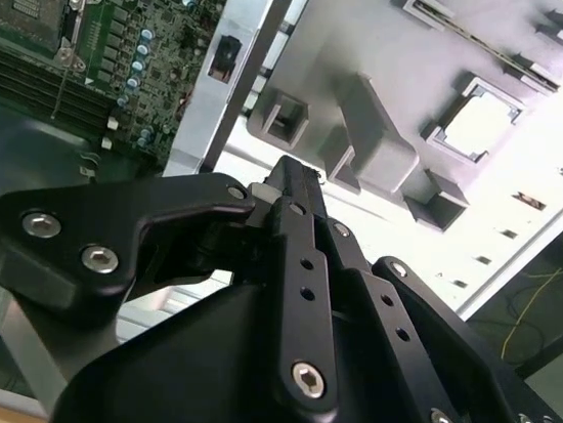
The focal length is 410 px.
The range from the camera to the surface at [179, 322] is 72 millimeters.
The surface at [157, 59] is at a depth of 317 millimeters.
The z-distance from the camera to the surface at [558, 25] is 304 millimeters.
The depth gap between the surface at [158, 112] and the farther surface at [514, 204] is 72 millimeters.
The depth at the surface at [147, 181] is 96 millimeters.
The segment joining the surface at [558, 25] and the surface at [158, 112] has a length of 320 millimeters.
